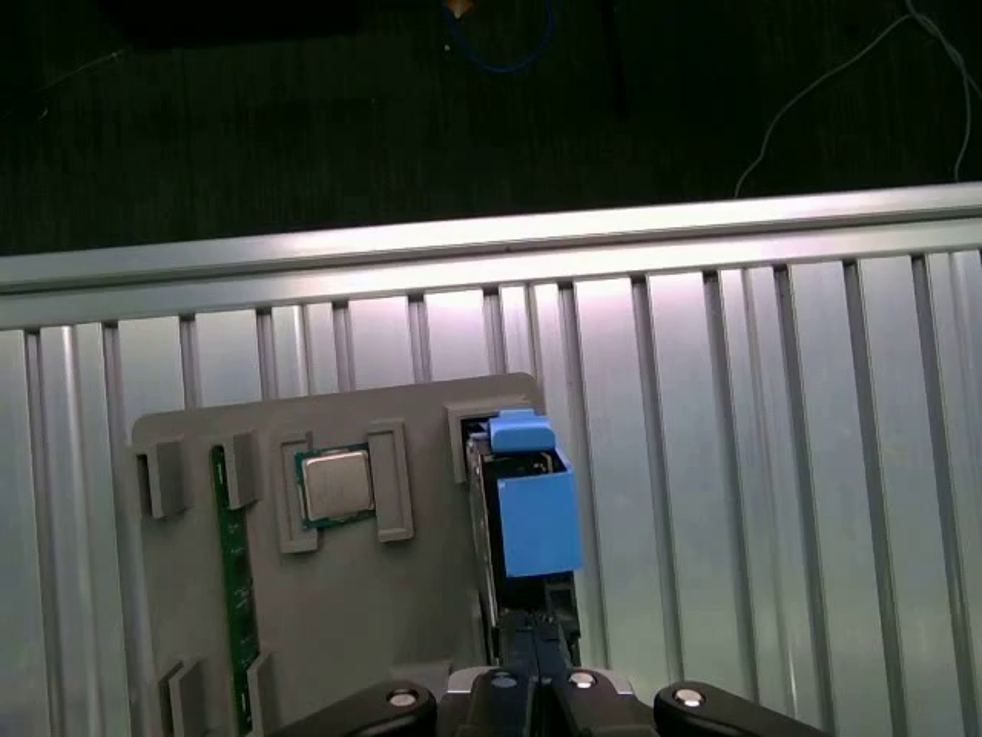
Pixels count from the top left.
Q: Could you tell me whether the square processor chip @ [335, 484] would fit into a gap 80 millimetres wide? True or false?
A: True
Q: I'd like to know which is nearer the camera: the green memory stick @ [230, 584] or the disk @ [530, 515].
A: The disk
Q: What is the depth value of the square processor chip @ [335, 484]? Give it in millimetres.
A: 296 millimetres
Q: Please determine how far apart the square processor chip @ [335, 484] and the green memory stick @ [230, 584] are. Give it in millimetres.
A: 65 millimetres
